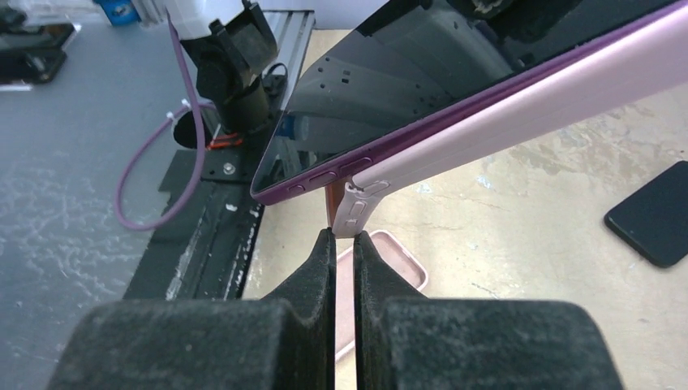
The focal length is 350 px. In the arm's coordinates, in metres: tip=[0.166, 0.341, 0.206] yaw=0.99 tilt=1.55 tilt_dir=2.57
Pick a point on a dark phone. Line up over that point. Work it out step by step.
Dark phone: at (648, 218)
Spot straight below the gripper: (346, 236)
Error right in the picture: about 0.292 m
Error up in the picture: about 0.122 m
Picture right, in the arm's axes = (cos(yaw), sin(yaw)) = (cos(0.99), sin(0.99)) = (0.549, 0.836)
Picture up, in the arm's axes = (-sin(yaw), cos(yaw)) = (-0.836, 0.549)
Move = error right * picture right + error up * picture up = 0.292 * (0.549, 0.836) + 0.122 * (-0.836, 0.549) = (0.058, 0.311) m
Goal = tip + move = (0.166, 0.341) + (0.058, 0.311) = (0.224, 0.652) m
Length of the move = sqrt(0.058^2 + 0.311^2) = 0.316 m
Lined up to begin with (within 0.02 m)? 0.316 >= 0.02, so no
